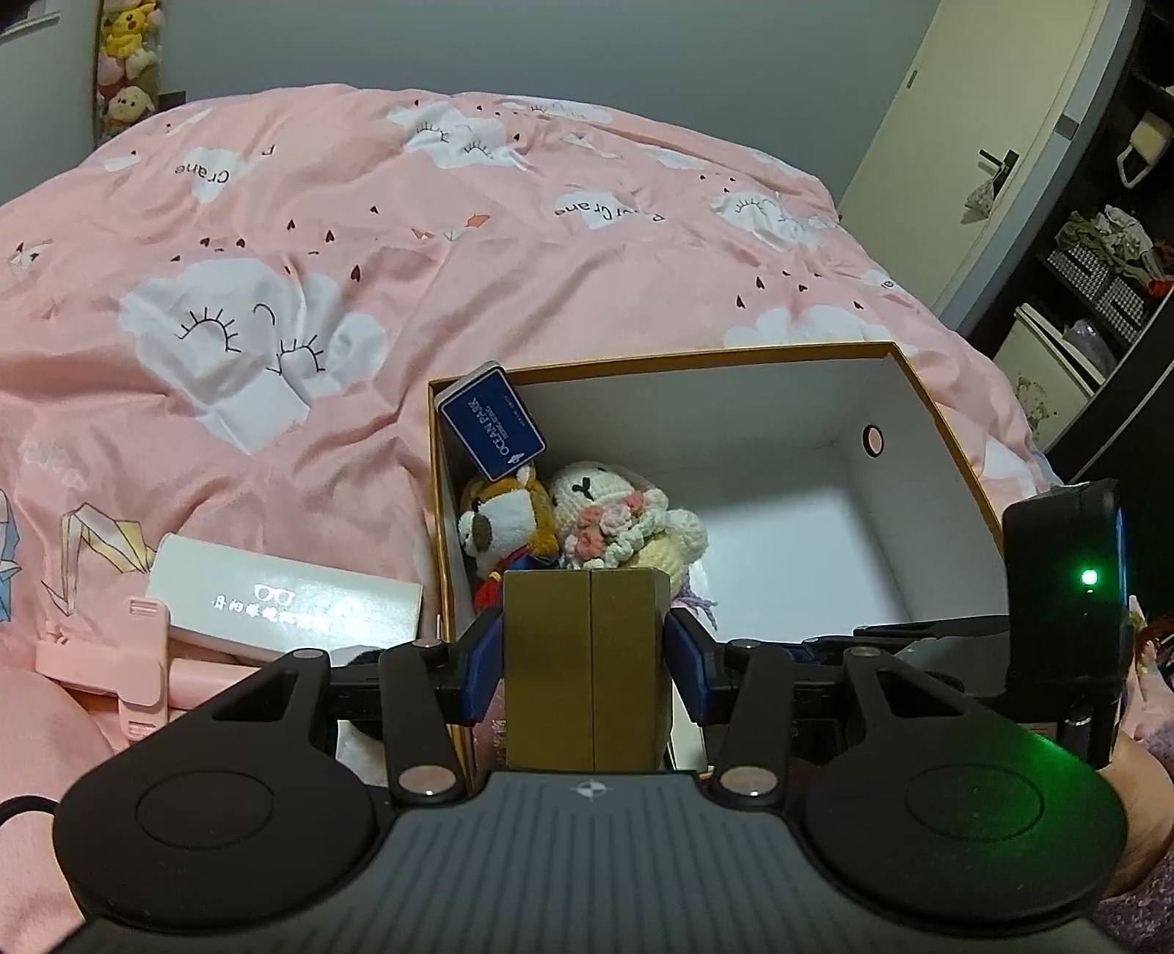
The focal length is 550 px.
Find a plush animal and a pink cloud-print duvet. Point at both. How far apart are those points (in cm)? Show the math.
Plush animal: at (613, 521), depth ≈ 27.9 cm
Pink cloud-print duvet: at (234, 303), depth ≈ 33.9 cm
Gap across the image ≈ 32.8 cm
Depth gap = 33.9 - 27.9 = 6.0 cm
Total distance = √(gap across the image² + depth gap²) = √(32.8² + 6.0²) = 33.3 cm
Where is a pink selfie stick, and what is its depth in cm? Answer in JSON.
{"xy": [136, 671], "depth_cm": 18.9}
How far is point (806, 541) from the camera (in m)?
0.37
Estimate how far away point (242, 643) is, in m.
0.23
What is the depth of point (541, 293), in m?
0.42
